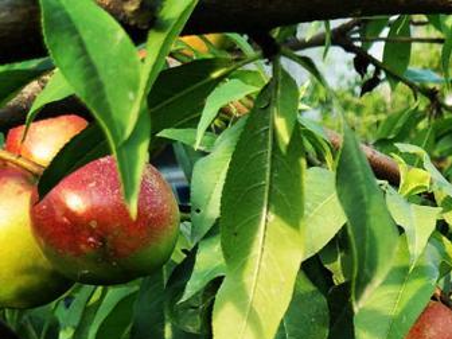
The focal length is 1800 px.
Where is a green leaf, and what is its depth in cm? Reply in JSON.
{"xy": [258, 234], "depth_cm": 64.3}
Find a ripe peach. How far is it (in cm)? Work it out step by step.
Pixel: (106, 225)
Edge pixels: (32, 225), (179, 223)
Span in pixels = √((179 − 32)² + (225 − 223)²) = 147 px
Physical span ≈ 6.3 cm
Distance from the camera = focal length × physical span ÷ span in pixels = 1800 × 6.3 ÷ 147 = 77.1 cm
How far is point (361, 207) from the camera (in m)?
0.594
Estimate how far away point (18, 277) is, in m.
0.794
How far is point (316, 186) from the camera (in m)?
0.831
